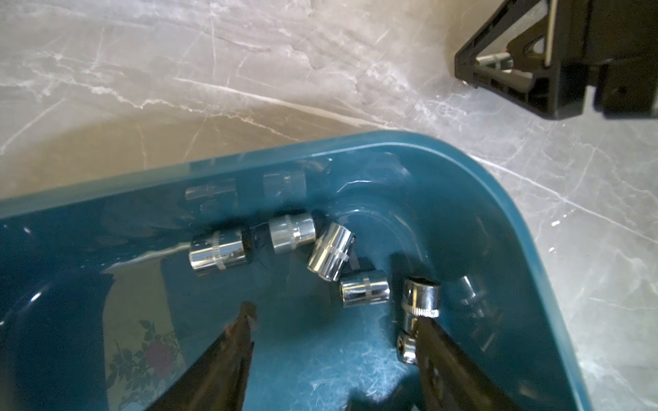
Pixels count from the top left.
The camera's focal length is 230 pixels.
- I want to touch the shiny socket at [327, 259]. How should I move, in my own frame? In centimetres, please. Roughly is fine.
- Shift 0 cm to the left, 1 cm up and 3 cm forward.
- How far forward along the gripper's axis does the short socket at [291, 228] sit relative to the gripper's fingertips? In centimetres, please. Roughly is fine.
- Still 4 cm.
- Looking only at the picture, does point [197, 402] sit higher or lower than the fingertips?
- Point [197, 402] is lower in the picture.
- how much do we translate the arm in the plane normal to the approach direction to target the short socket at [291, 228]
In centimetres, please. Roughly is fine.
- 2 cm to the left and 2 cm up, then it's aligned.
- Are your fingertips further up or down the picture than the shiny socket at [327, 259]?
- In the picture, the fingertips appear further down.
